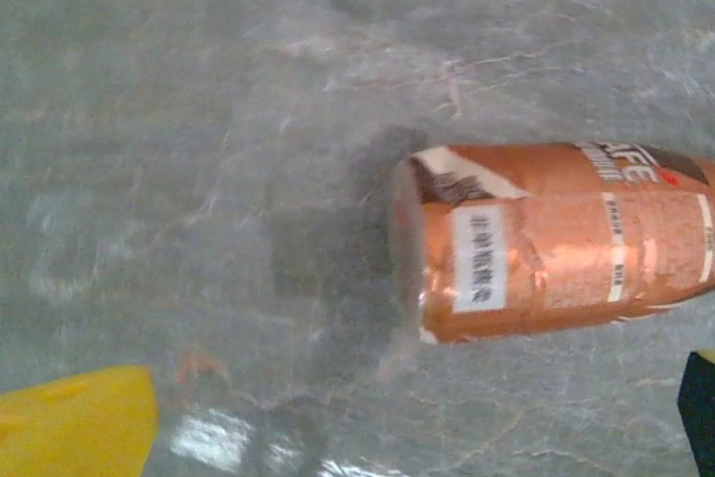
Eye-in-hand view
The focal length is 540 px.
**How far is the brown bottle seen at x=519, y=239 from the end effector fingertips?**
I estimate 5.7 centimeters.

